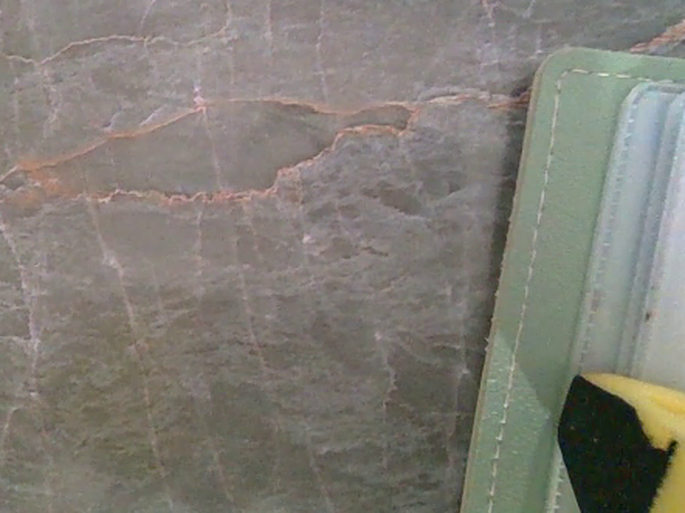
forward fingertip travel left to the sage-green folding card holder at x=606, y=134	2.3 centimeters.
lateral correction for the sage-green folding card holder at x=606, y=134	5.5 centimeters right.
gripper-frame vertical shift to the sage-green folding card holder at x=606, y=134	3.6 centimeters up.
